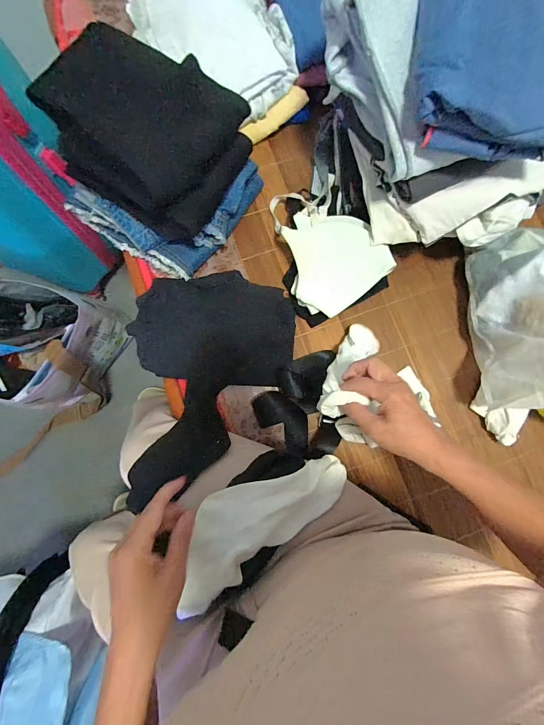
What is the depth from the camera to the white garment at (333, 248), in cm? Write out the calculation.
Edge pixels: (275, 196), (361, 298)
True size across the view ≈ 22.3 cm
Apparent size = √((361 − 275)² + (298 − 196)²) = 133 px
Focal length ≈ 330 px
Depth = focal length × true size / apparent size = 330 × 22.3 / 133 = 55.3 cm
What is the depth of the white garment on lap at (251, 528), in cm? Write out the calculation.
Edge pixels: (176, 614), (346, 471)
True size across the view ≈ 26.5 cm
Apparent size = √((346 − 176)² + (614 − 471)²) = 222 px
Depth = focal length × true size / apparent size = 330 × 26.5 / 222 = 39.4 cm
